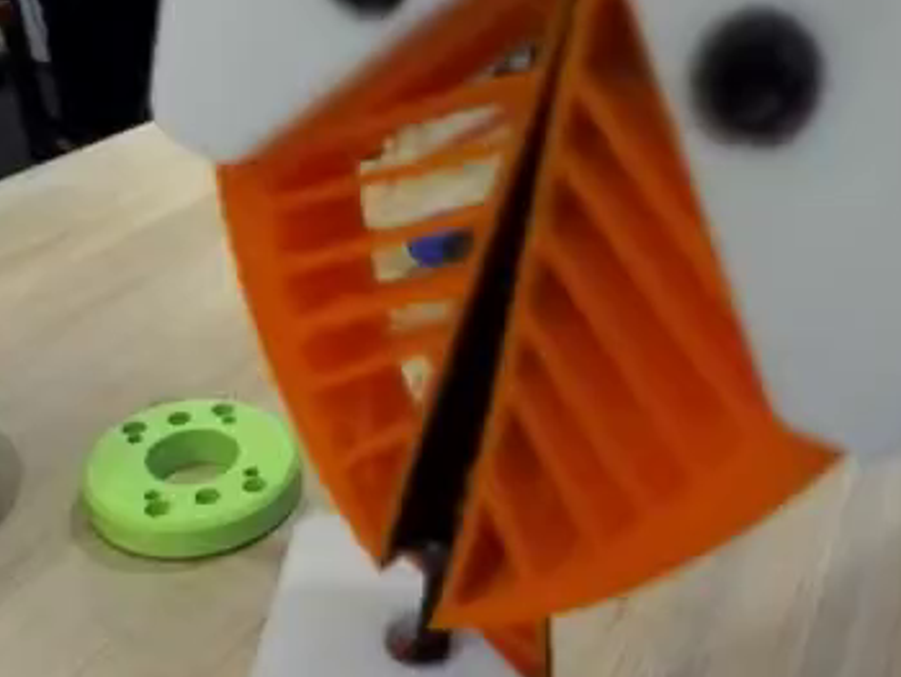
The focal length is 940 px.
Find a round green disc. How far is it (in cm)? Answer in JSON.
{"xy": [194, 467], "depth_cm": 42.4}
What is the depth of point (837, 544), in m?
0.415
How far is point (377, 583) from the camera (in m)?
0.145
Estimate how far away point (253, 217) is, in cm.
12.9
